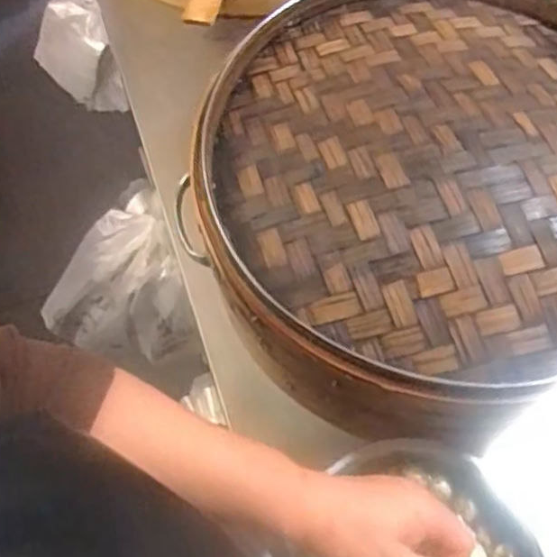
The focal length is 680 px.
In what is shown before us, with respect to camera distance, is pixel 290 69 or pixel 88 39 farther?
pixel 88 39

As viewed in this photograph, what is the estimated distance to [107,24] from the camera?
3.610ft

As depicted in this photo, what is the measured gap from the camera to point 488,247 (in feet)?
1.963

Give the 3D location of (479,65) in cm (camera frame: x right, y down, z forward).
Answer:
(21.8, -23.1, 69.9)

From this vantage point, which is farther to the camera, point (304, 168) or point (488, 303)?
point (304, 168)

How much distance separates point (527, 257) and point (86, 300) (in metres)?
0.637

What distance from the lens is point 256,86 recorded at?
71.8 centimetres

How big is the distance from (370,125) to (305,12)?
0.647 feet

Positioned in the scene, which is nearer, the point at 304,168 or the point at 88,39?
the point at 304,168

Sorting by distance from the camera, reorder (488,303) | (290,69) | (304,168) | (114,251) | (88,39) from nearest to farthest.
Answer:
(488,303)
(304,168)
(290,69)
(114,251)
(88,39)

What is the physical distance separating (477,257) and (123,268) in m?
0.556

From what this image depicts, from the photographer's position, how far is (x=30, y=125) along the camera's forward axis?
1.895 m

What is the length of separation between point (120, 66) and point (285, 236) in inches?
25.50

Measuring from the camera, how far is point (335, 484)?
490 millimetres

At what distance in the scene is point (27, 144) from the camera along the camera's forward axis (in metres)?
1.905

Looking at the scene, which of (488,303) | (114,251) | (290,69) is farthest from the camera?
(114,251)

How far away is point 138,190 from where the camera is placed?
1.031 metres

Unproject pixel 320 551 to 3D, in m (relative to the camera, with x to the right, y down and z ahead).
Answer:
(0.028, 0.167, 0.468)

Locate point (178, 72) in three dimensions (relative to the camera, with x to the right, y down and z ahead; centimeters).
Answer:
(-16.0, -33.5, 106.9)

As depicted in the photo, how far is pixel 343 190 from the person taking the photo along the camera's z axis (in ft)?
2.069

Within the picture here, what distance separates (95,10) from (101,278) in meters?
0.498

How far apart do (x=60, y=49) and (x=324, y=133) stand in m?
0.707

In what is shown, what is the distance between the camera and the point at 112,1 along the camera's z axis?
105.5cm
